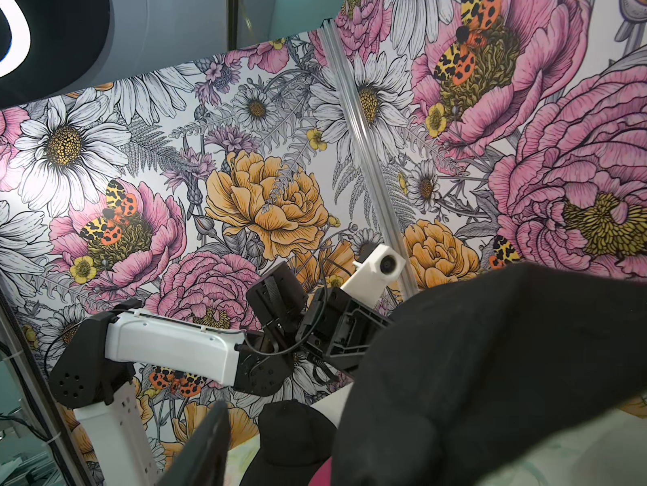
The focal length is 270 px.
Q: nearer the camera? the surface at x=265, y=64 or the surface at x=550, y=193
A: The surface at x=550, y=193, by the look of it.
Q: In terms of depth, which comes first from the camera: the surface at x=331, y=310 or the surface at x=233, y=460?
A: Closer: the surface at x=331, y=310
Q: Is the camera more than 1 m away from the surface at x=109, y=158?
A: no
Q: Report the depth value at the surface at x=335, y=28. Roughly is fine.
A: Maybe 0.79 m.
Q: Tell me how far it is between the surface at x=121, y=429 and the surface at x=109, y=158. Roughly is fine.
A: Approximately 0.57 m.
Q: Find the depth of the surface at x=121, y=429. Roughly is fine.
A: Approximately 0.34 m.
